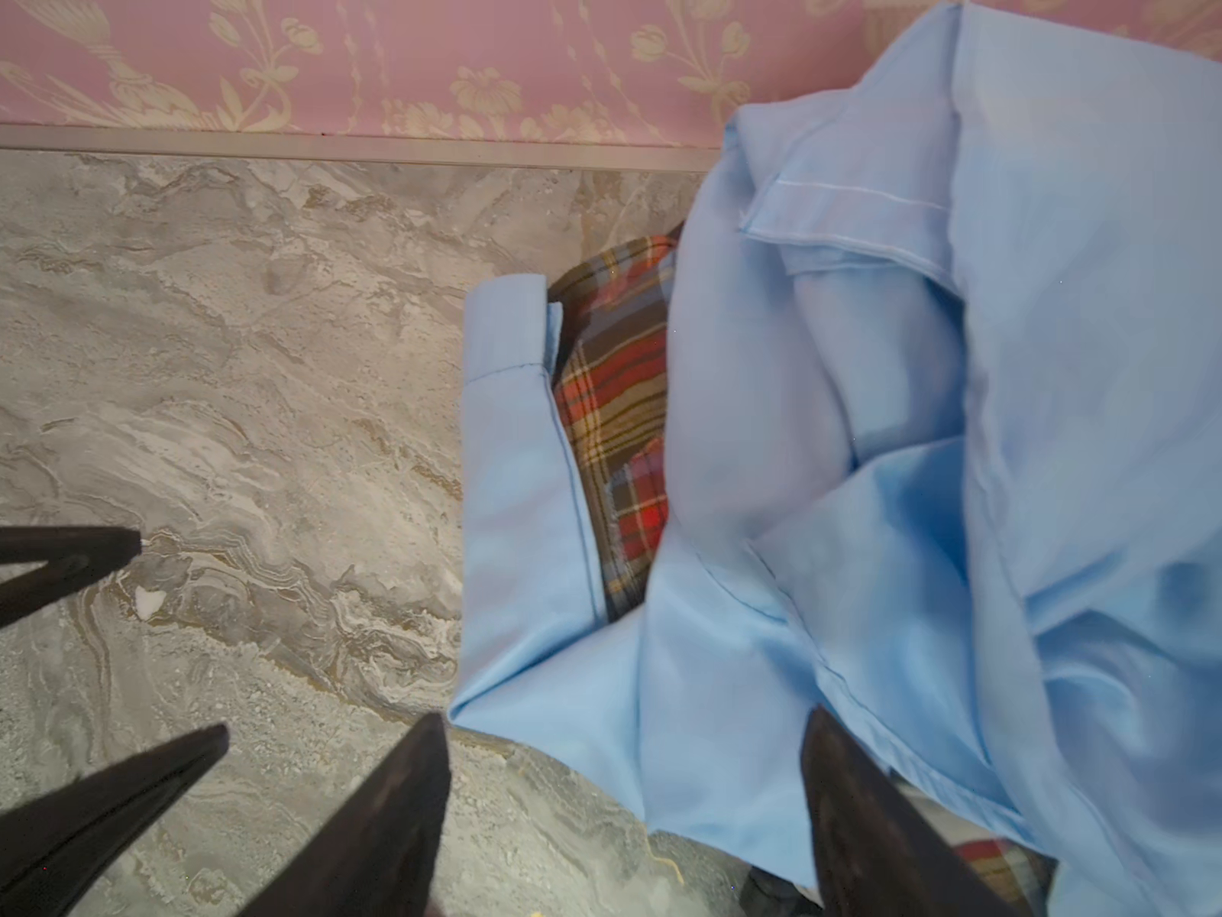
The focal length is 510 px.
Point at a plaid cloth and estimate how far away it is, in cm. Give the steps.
Pixel: (609, 294)
Endpoints: (601, 571), (613, 248)
Apparent size = √((613 − 601)² + (571 − 248)²) = 323 px
Real size ≈ 15.6 cm
Depth = focal length × real size / apparent size = 510 × 15.6 / 323 = 24.6 cm
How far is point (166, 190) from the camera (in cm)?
40.0
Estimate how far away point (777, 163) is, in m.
0.20
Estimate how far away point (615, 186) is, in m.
0.38
